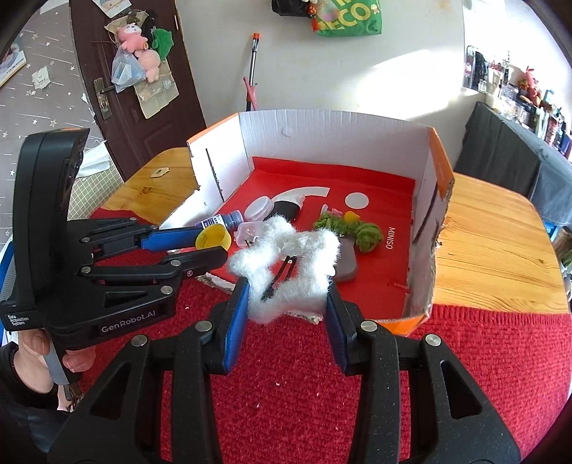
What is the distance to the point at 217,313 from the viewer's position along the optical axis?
86mm

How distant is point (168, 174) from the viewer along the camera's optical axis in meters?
0.452

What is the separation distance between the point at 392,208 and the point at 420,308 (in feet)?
0.541

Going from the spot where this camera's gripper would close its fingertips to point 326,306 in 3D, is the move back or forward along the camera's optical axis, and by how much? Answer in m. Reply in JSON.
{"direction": "back", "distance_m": 0.029}

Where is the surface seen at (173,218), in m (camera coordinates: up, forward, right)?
(0.011, 0.247, -0.137)

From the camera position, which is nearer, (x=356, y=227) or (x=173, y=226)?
(x=356, y=227)

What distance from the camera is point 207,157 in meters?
0.279

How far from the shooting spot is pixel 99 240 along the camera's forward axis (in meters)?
0.126

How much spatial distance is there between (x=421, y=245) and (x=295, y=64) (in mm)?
1258

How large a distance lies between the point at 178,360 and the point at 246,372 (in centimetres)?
13.3

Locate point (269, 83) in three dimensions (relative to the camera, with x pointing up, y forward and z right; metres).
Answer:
(0.895, 1.155, -0.094)

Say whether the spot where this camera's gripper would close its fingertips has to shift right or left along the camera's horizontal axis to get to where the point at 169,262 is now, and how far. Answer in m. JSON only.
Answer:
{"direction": "left", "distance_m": 0.076}

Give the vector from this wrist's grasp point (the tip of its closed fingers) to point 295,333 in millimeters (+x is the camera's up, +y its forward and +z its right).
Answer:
(-57, 50, 8)

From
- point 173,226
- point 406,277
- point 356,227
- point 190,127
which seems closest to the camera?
point 406,277

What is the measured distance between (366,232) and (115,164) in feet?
4.528

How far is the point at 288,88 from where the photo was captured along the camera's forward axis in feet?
3.746

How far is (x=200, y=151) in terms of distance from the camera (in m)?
0.258

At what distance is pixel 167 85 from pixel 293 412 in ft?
5.518

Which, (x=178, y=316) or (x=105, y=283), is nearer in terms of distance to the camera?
(x=105, y=283)

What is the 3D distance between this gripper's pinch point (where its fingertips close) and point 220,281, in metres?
0.081

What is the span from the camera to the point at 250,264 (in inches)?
4.74

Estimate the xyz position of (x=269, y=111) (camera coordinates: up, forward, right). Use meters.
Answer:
(0.170, 0.290, -0.023)

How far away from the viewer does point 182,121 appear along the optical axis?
54.00 inches

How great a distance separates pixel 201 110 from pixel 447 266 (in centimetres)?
184.5

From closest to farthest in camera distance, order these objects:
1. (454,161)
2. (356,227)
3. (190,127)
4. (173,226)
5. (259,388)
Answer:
(259,388), (356,227), (173,226), (454,161), (190,127)

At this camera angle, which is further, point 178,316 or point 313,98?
point 313,98

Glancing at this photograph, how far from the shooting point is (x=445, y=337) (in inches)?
5.69
